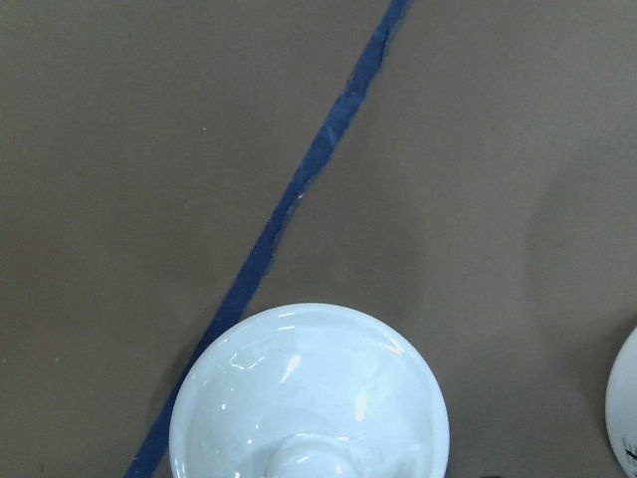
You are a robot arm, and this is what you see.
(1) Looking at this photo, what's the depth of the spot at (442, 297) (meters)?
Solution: From the viewpoint of this photo, the spot at (442, 297) is 0.194 m away.
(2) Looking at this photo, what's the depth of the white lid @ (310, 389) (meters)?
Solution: From the viewpoint of this photo, the white lid @ (310, 389) is 0.175 m away.
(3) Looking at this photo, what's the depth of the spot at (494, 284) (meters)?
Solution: From the viewpoint of this photo, the spot at (494, 284) is 0.194 m away.
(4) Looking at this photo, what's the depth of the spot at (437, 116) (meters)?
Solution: From the viewpoint of this photo, the spot at (437, 116) is 0.190 m away.
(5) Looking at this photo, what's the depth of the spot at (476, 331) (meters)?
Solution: From the viewpoint of this photo, the spot at (476, 331) is 0.195 m away.
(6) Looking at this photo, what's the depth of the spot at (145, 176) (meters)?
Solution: From the viewpoint of this photo, the spot at (145, 176) is 0.187 m away.
